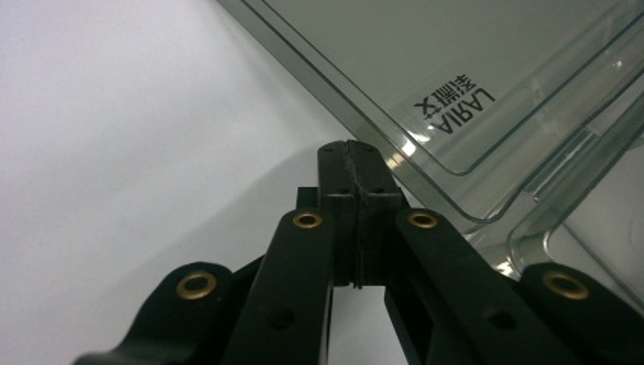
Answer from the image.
the surface at x=49, y=265 observed depth (cm)	9.2
3D distance between the surface at x=568, y=75 and the surface at x=175, y=254 (cm)	17.5
camera-to-surface at x=606, y=25 distance (cm)	16.0
depth at the surface at x=175, y=254 (cm)	9.8
the surface at x=590, y=231 vs the surface at x=263, y=274 closest	surface at x=263, y=274
the surface at x=82, y=295 or the surface at x=568, y=75 in front	surface at x=82, y=295
distance between the surface at x=82, y=295 and the surface at x=606, y=25 (cm)	24.3
